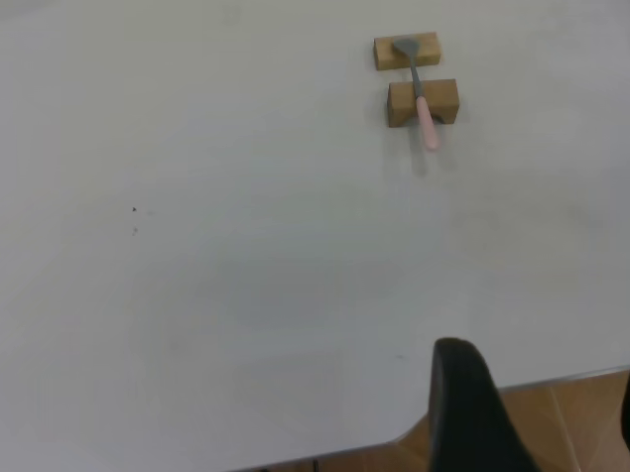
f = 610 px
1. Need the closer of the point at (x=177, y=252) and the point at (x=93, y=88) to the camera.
That's the point at (x=177, y=252).
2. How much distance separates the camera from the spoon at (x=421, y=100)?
Close to 538 millimeters.
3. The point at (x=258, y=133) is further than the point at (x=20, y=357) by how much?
About 89 millimeters.
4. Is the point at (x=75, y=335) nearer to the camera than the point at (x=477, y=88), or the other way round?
That's the point at (x=75, y=335).
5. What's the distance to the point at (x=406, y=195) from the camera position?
Approximately 538 millimeters.
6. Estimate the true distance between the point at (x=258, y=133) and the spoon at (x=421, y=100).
Best guess: 153 millimeters.
